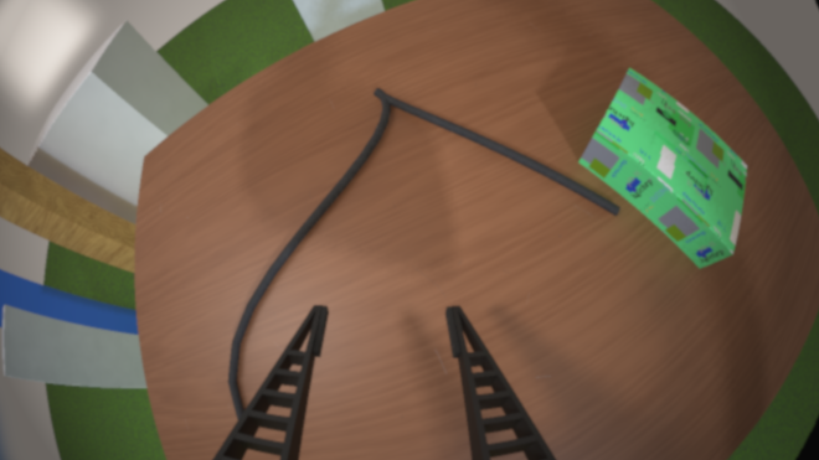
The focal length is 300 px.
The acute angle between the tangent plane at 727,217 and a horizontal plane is 0°.
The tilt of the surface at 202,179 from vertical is 90°.
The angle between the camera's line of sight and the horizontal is 69°.
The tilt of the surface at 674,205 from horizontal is 90°.
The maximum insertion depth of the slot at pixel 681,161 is 0.003 m.
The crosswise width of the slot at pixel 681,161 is 0.016 m.
